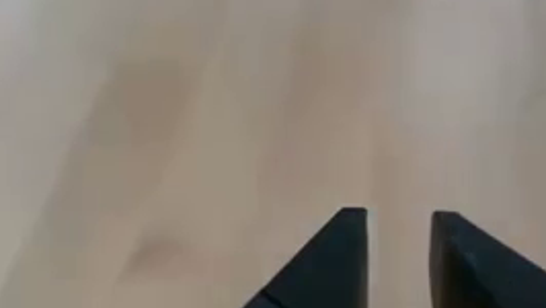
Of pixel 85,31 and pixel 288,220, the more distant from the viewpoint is pixel 85,31.
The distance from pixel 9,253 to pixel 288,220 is 4.6 inches.
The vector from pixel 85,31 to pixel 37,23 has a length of 1.2 inches.
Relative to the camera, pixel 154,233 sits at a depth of 11.5 inches.
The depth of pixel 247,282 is 10.7 inches.
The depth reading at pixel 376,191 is 11.9 inches.
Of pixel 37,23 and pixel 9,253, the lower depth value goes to pixel 9,253.
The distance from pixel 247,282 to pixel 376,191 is 2.9 inches.
